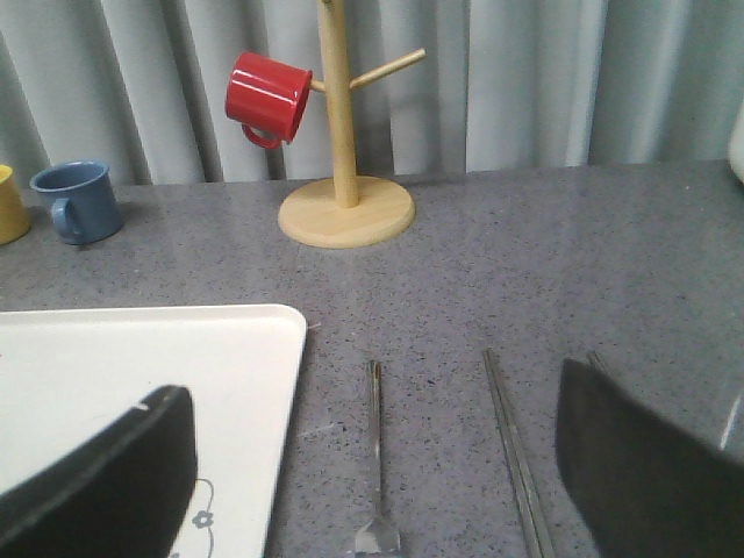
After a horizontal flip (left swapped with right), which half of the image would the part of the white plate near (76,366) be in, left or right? Right
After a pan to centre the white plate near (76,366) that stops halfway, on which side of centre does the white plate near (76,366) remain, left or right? Left
